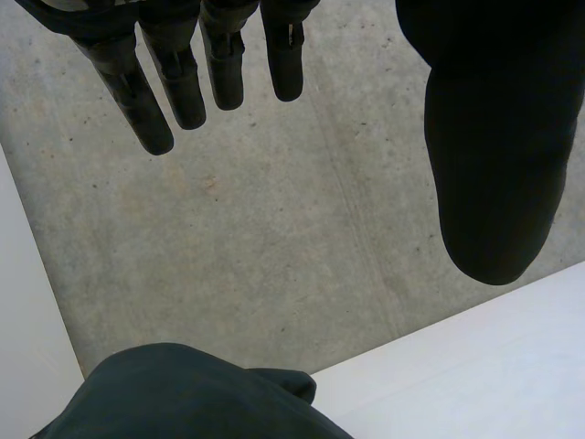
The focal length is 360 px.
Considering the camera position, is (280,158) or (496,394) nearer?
(496,394)

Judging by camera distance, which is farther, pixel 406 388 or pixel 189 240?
pixel 189 240

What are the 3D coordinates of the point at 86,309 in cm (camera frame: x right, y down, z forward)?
(-37.3, 15.7, 64.2)

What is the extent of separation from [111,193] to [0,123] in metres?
0.226

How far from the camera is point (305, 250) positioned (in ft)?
2.282

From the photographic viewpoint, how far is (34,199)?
636 mm

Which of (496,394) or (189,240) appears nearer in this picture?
(496,394)

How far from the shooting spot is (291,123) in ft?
2.292

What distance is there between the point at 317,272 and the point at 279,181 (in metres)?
0.190

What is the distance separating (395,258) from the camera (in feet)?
2.358

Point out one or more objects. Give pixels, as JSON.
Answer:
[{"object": "dark cloth", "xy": [192, 392]}]

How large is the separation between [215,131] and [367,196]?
0.322 metres

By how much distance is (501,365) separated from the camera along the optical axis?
1.634 ft

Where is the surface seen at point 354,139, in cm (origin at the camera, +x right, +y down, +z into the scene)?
(12.1, -16.5, 71.4)

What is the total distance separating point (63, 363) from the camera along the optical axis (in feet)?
1.966

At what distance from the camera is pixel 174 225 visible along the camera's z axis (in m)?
0.665

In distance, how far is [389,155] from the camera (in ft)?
2.371

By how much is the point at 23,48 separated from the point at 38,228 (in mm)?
324
